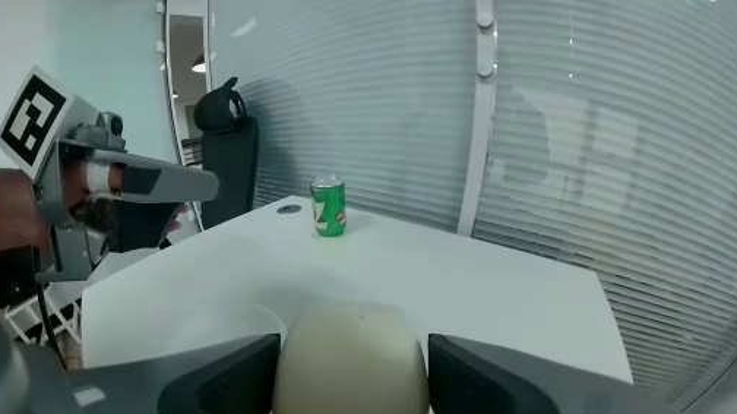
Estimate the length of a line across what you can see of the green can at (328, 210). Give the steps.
Physical size ≈ 11.6 cm
Edge pixels: (327, 176), (329, 236)
Size in pixels = √((329 - 327)² + (236 - 176)²) = 60 px
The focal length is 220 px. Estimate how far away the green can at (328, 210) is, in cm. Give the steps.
Distance = focal length · physical size / size in pixels = 220 · 11.6 / 60 = 42.5 cm
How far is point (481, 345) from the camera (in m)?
0.065
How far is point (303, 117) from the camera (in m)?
0.632
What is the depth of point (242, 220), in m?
0.532
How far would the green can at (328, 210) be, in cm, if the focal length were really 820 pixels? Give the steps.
Distance = focal length · physical size / size in pixels = 820 · 11.6 / 60 = 158.5 cm
